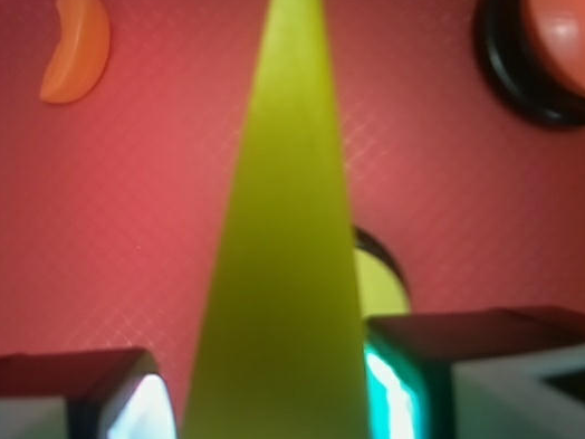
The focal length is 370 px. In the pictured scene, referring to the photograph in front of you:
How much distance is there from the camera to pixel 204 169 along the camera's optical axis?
0.590ft

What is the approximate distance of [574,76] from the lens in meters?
0.160

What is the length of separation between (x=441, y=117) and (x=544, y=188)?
65 millimetres

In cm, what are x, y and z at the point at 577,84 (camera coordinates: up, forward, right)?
(5.9, 16.1, 12.5)

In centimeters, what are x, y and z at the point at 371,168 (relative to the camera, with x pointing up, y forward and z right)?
(2.5, 18.5, 3.9)

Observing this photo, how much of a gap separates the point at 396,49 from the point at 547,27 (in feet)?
0.212

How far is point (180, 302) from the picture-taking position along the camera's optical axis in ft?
0.589

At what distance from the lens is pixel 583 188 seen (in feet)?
0.635

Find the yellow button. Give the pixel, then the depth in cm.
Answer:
(380,288), 15.0 cm

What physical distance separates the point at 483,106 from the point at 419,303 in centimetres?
10.3

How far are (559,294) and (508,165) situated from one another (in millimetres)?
73

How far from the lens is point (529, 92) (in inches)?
6.90

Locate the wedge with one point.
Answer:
[279,304]

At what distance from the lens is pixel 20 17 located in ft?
0.572

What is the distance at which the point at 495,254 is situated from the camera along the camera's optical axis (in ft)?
0.624

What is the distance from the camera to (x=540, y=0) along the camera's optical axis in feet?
0.510
